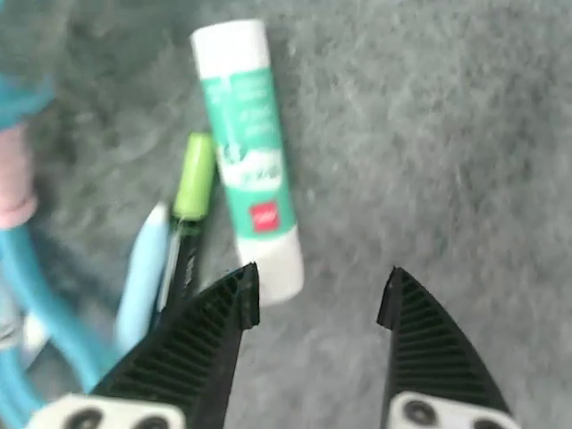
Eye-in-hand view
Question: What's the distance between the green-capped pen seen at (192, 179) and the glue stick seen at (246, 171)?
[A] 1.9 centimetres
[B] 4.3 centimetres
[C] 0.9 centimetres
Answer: A

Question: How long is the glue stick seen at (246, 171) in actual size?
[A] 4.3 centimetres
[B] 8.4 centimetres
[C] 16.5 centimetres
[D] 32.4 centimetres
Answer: B

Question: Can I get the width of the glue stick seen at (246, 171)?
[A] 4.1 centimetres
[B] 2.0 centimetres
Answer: B

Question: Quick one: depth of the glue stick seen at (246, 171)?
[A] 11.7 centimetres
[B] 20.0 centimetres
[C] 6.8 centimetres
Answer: A

